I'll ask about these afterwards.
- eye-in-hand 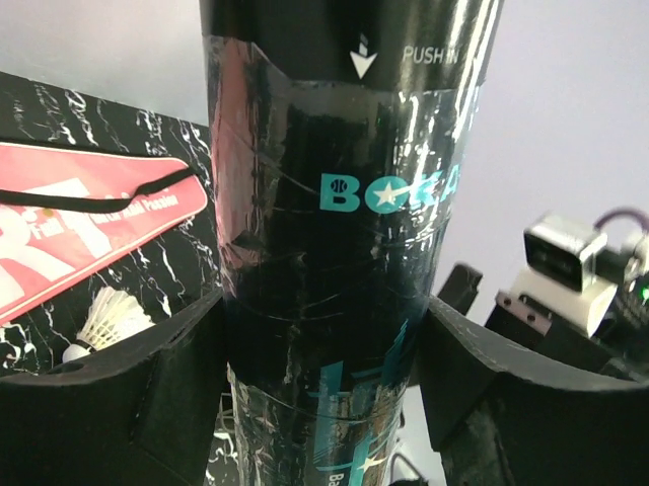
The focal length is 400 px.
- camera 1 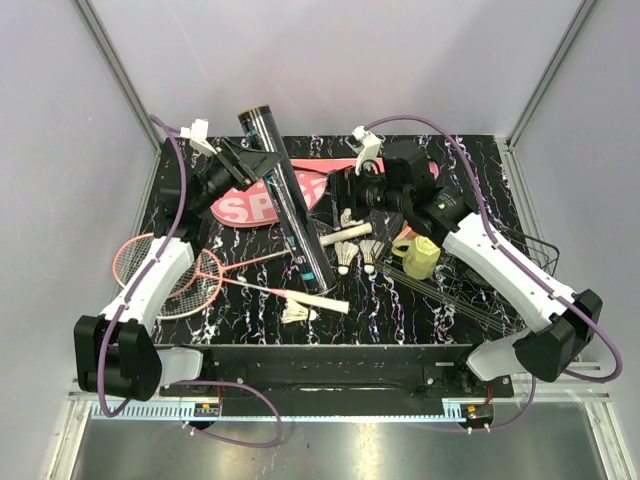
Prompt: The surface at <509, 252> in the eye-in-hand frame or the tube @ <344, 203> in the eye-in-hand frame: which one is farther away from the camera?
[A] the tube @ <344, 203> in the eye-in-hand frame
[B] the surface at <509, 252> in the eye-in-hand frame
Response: B

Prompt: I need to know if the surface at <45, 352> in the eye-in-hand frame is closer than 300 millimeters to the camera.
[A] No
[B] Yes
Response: A

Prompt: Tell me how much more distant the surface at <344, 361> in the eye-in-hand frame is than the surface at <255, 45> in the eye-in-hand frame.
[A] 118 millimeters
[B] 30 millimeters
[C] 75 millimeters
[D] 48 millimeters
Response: B

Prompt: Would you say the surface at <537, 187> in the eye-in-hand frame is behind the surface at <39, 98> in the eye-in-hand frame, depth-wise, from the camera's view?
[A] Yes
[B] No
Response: A

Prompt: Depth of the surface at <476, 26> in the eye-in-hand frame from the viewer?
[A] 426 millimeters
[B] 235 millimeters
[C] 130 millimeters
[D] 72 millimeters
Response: D

